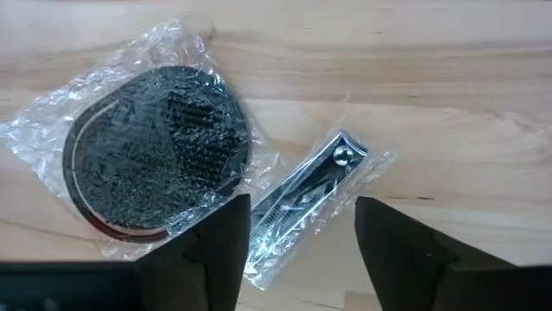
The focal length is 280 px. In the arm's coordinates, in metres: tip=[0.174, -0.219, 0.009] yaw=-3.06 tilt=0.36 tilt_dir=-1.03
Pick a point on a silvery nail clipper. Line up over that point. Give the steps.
Silvery nail clipper: at (307, 192)
Spot straight below the gripper: (306, 193)
Offset right in the picture: about 0.000 m
Offset up in the picture: about 0.001 m
Picture right, in the arm's axes = (cos(yaw), sin(yaw)) = (cos(-3.06), sin(-3.06)) = (-0.997, -0.082)
Picture up, in the arm's axes = (-sin(yaw), cos(yaw)) = (0.082, -0.997)
Move = offset right * picture right + offset up * picture up = 0.000 * (-0.997, -0.082) + 0.001 * (0.082, -0.997) = (0.000, -0.001) m
Target = tip + move = (0.174, -0.219) + (0.000, -0.001) = (0.174, -0.220) m
Length of the move = sqrt(0.000^2 + (-0.001)^2) = 0.001 m
Already lined up (within 0.02 m)? 0.001 < 0.02, so yes
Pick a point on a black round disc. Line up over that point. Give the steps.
Black round disc: at (159, 155)
Spot straight below the gripper: (306, 193)
Offset right in the picture: about -0.070 m
Offset up in the picture: about 0.018 m
Picture right, in the arm's axes = (cos(yaw), sin(yaw)) = (cos(-3.06), sin(-3.06)) = (-0.997, -0.082)
Picture up, in the arm's axes = (-sin(yaw), cos(yaw)) = (0.082, -0.997)
Move = offset right * picture right + offset up * picture up = -0.070 * (-0.997, -0.082) + 0.018 * (0.082, -0.997) = (0.071, -0.012) m
Target = tip + move = (0.174, -0.219) + (0.071, -0.012) = (0.245, -0.231) m
Length of the move = sqrt(0.071^2 + (-0.012)^2) = 0.072 m
Already lined up (within 0.02 m)? 0.072 >= 0.02, so no
